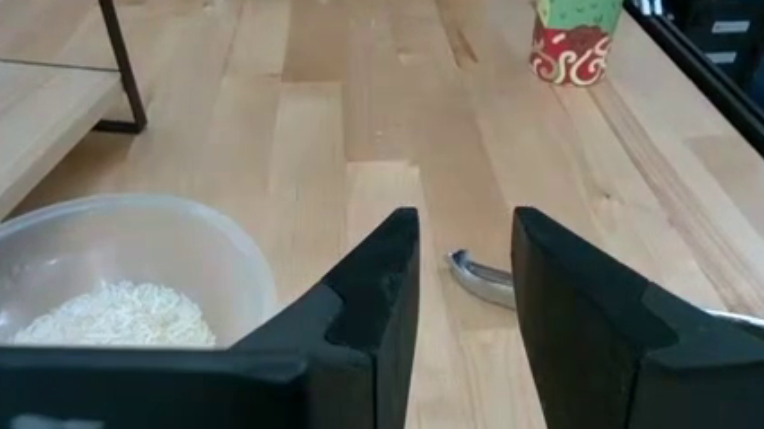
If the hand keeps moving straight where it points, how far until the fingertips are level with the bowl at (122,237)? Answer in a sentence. The remaining forward travel before the fingers are even with the bowl at (122,237) is 142 millimetres.
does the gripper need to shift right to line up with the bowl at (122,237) No
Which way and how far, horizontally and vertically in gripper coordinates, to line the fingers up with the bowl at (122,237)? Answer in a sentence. To line the gripper up with the bowl at (122,237) in its own frame, it should move 146 millimetres left and 86 millimetres down.
